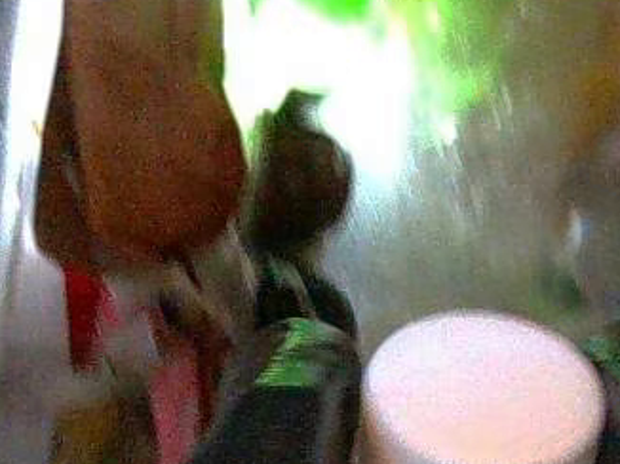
direct distance the white cap at (480, 421)–the spot at (493, 381): 0.3 in.
point-to-point distance the spot at (436, 390)–the spot at (398, 432): 0.3 in.
distance from camera to the white cap at (480, 421): 3.2 in.
